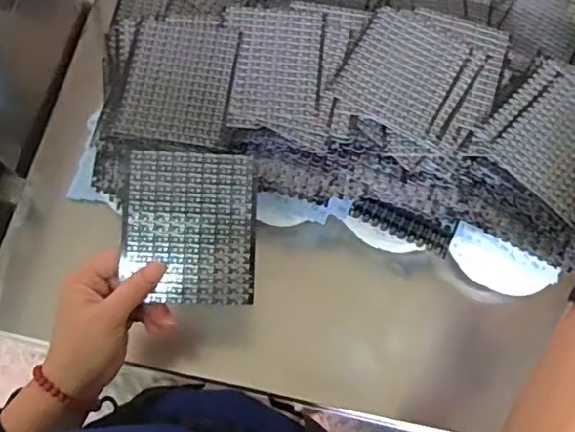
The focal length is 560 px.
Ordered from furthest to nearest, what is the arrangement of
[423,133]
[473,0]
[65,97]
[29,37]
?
[473,0] > [65,97] > [29,37] > [423,133]

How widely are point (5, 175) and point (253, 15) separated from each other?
12.94 inches

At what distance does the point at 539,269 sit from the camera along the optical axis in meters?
0.595

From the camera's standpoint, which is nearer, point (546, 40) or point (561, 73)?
point (561, 73)

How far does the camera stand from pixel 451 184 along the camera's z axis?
0.548 m

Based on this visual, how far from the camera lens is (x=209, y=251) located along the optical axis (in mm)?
444

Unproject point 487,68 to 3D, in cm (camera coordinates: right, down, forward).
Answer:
(19.5, -14.3, 55.7)

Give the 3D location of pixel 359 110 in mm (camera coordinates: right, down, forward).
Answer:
(68, -98, 534)

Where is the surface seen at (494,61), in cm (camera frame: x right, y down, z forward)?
(20.2, -15.1, 55.9)

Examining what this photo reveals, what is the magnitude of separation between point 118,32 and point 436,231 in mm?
379

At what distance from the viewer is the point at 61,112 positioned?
677mm

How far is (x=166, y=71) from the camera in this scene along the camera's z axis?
1.761 ft

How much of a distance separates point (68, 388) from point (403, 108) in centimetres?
37.5

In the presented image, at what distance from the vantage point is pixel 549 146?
0.531 metres

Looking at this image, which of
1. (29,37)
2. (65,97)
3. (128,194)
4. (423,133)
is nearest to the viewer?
(128,194)

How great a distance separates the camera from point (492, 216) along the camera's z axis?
0.547 meters

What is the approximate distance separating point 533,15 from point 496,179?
1.093 ft

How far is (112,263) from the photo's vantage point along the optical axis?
0.436 metres

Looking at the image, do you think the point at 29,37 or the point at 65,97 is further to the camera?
the point at 65,97

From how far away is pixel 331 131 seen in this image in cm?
52.8

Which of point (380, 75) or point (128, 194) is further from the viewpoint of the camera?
point (380, 75)

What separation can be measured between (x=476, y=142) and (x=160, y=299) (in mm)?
322

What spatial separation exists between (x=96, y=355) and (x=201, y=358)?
1.136 feet
